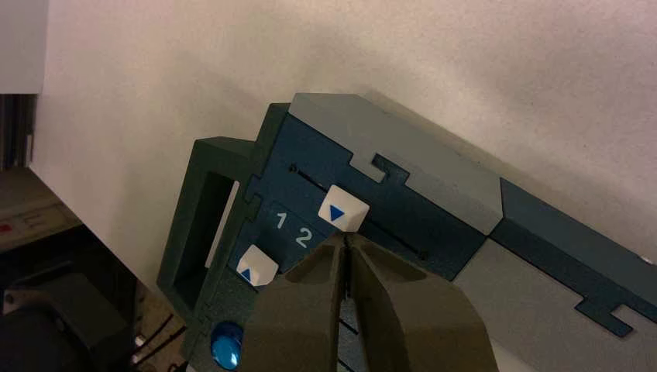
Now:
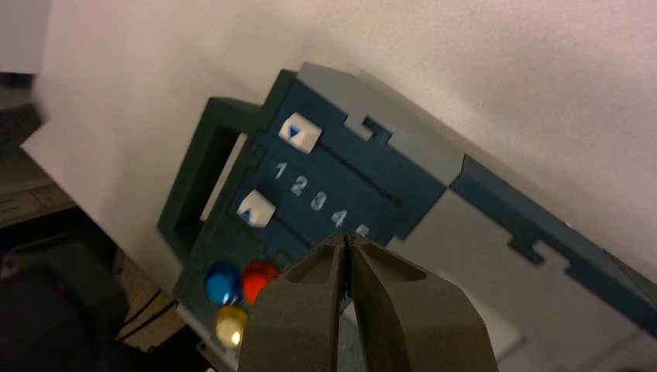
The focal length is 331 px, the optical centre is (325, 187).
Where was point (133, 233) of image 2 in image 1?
[143, 258]
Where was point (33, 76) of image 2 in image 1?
[35, 95]
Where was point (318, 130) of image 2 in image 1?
moved
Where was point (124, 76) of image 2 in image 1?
[122, 90]
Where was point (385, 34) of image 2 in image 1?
[406, 25]
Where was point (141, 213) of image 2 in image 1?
[148, 235]
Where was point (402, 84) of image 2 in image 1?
[429, 83]
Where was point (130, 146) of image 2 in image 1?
[133, 164]
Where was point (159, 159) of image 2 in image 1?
[162, 177]
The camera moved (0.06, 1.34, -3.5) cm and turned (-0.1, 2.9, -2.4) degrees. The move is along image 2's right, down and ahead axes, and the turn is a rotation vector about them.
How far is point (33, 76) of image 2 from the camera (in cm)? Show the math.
In image 1: (35, 95)
Lens distortion: small
Without the rotation = (35, 95) rotated by (0.1, -2.9, 2.4) degrees = (8, 77)
Disparity in x = 8 - 33 = -25 px
Pixels from centre = 8 - 325 = -317 px
Depth = (focal length * move right - pixels from centre * move ahead) / disparity = (331 * 0.06 - (-317) * (-3.5)) / (-25) = (19.86 - 1109.5) / (-25) = -1089.64 / (-25) = 43.6 cm
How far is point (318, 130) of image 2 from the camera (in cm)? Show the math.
In image 1: it moved, so can't triangulate
Estimated depth ~ 18.1 cm
